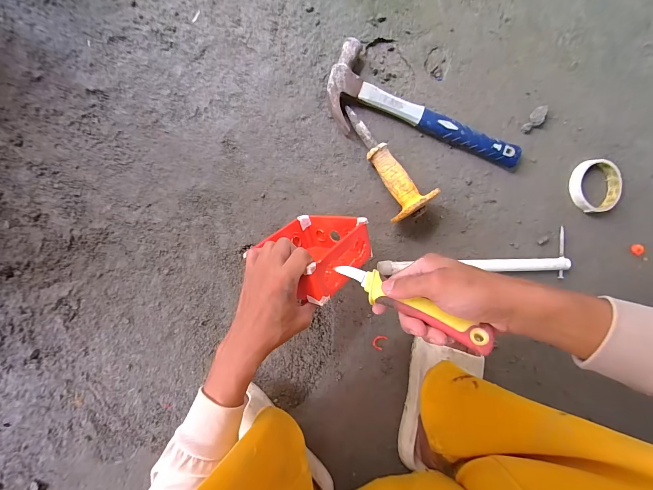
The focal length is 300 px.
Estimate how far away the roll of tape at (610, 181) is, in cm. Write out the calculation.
Edges: (567, 186), (622, 186)
Physical span across the view ≈ 9.7 cm
Span in pixels = 622 - 567 = 55 px
Depth = focal length × physical span / span in pixels = 300 × 9.7 / 55 = 52.9 cm
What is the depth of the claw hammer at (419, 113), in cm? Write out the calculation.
Edges: (341, 50), (516, 166)
Physical span across the view ≈ 33.8 cm
Span in pixels = √((516 - 341)² + (166 - 50)²) = 210 px
Depth = focal length × physical span / span in pixels = 300 × 33.8 / 210 = 48.3 cm
